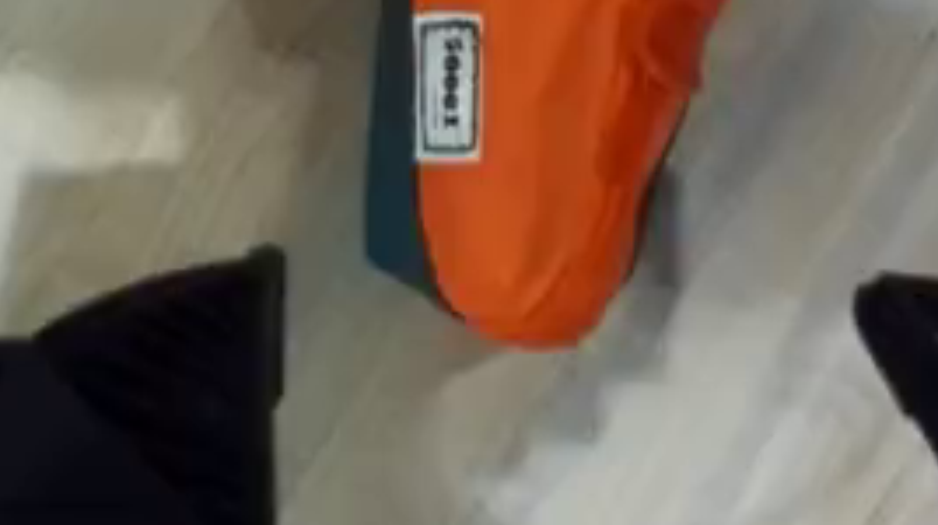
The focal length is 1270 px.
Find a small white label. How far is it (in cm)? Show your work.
Pixel: (449, 29)
Opposite edges: (449, 15), (449, 162)
Size in pixels = 162 - 15 = 147 px
Actual size ≈ 3.7 cm
Distance = focal length × actual size / size in pixels = 1270 × 3.7 / 147 = 32.0 cm
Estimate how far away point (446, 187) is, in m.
0.322
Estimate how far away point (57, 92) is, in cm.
35.1
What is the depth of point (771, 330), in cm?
38.3
